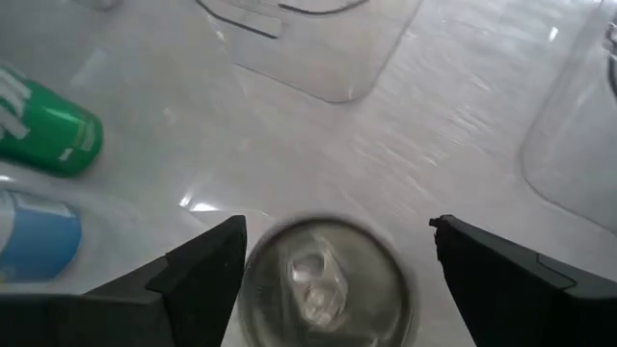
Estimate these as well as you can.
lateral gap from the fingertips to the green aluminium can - Left 20.9 centimeters.
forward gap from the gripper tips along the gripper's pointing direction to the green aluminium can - 13.5 centimeters.
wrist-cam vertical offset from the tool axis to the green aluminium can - Up 0.5 centimeters.
